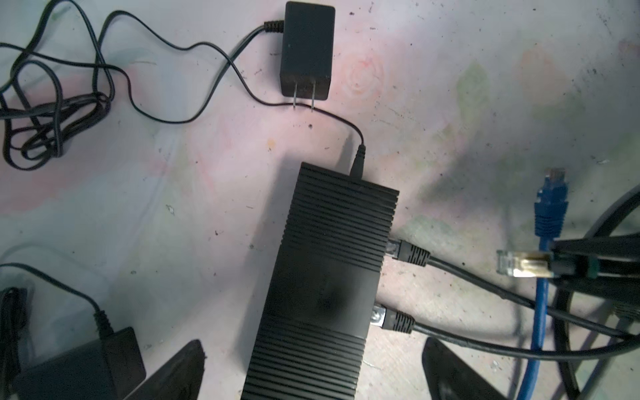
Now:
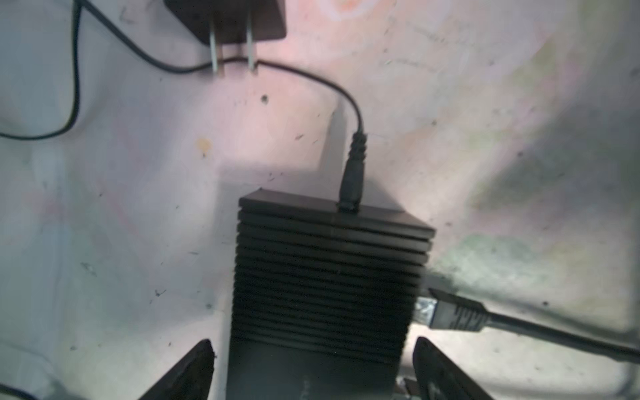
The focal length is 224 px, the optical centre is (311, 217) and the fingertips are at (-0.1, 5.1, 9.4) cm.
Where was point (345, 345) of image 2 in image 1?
[348, 255]
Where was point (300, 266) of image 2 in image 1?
[328, 202]
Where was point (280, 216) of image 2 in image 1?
[321, 173]
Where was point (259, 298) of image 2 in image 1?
[302, 219]
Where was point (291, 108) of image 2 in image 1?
[324, 133]
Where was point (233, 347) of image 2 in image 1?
[280, 253]
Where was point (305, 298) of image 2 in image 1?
[329, 221]
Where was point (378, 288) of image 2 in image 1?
[369, 220]
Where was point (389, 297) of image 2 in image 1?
[375, 226]
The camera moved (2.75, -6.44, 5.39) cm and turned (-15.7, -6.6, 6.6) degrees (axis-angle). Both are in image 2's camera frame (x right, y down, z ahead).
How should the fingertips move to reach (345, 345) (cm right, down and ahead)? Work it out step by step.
Same point in image 1: (348, 255)
Lens distortion: small
With the camera's turn undone = (348, 255) rotated by (15.7, 6.6, -6.6) degrees = (376, 187)
Disparity in y = 187 - 345 = -158 px
Pixels from centre = 187 - 217 = -30 px
Depth = (focal length × move down - pixels from centre × move ahead) / disparity = (224 × (-6.44) - (-30) × 5.39) / (-158) = (-1442.56 - (-161.7)) / (-158) = -1280.86 / (-158) = 8.1 cm
Right of the camera ≈ 1.2 cm
Down from the camera ≈ 4.3 cm
Offset = (right, down, depth) - fingertips = (1.2, 4.3, 8.1) - (-0.1, 5.1, 9.4) = (1.3, -0.8, -1.3) cm
Between the fingers? maybe
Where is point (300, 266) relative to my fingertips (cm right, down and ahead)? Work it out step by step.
Same point in image 1: (328, 202)
Lens distortion: small
With the camera's turn undone = (328, 202) rotated by (15.7, 6.6, -6.6) degrees = (351, 133)
Disparity in y = 133 - 266 = -133 px
Pixels from centre = 133 - 217 = -84 px
Depth = (focal length × move down - pixels from centre × move ahead) / disparity = (224 × (-6.44) - (-84) × 5.39) / (-133) = (-1442.56 - (-452.76)) / (-133) = -989.8 / (-133) = 7.4 cm
Right of the camera = (x - centre x) × depth / focal length = (300 - 311) × 7.4 / 224 = -0.4 cm
Down from the camera = (y - centre y) × depth / focal length = (266 - 217) × 7.4 / 224 = 1.6 cm
Offset = (right, down, depth) - fingertips = (-0.4, 1.6, 7.4) - (-0.1, 5.1, 9.4) = (-0.3, -3.5, -2.0) cm
Between the fingers? no
